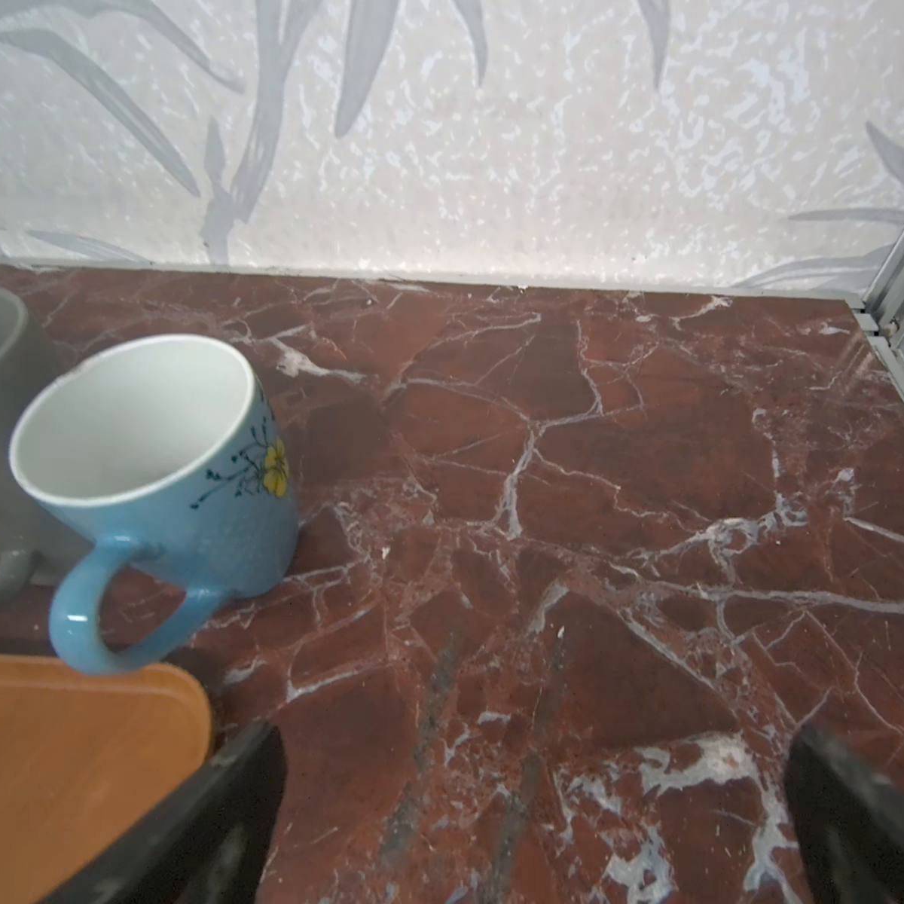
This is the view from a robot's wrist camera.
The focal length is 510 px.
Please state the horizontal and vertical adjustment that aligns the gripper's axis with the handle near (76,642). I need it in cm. 14.2 cm left, 3.5 cm down
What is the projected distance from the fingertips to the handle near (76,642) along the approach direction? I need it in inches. 2.3 in
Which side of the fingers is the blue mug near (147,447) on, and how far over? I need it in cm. 17.2 cm left
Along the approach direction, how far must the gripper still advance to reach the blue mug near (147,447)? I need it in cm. 15.1 cm
